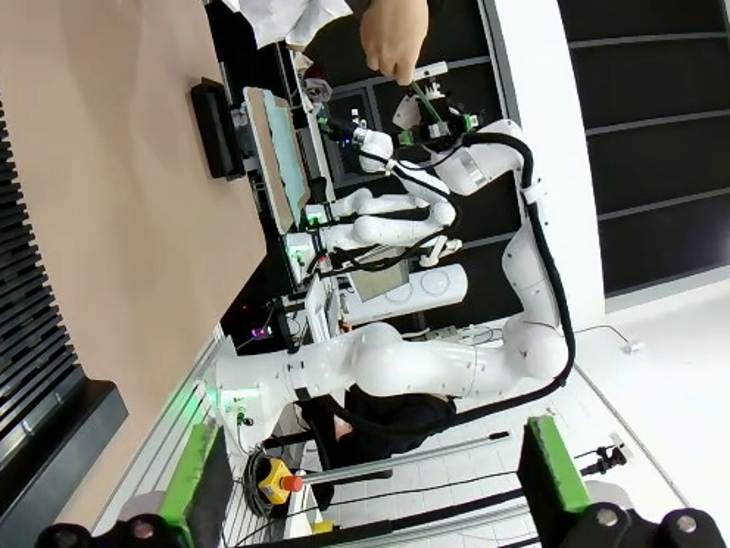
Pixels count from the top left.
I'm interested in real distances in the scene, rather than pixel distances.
Straight-line distance, the spot at 114,125 to the spot at 670,40: 19 feet.
The spot at 114,125 has a depth from the camera of 2 feet.
From the viewpoint, the spot at 526,108 is farther than the spot at 49,426 by approximately 14 feet.
The z-distance from the camera to the spot at 452,28 is 15 feet.
The z-distance from the camera to the spot at 670,40 is 15 feet.
The estimated distance from the spot at 526,108 to the spot at 452,28 is 3 feet.
The distance from the camera to the spot at 524,53 is 15 feet.
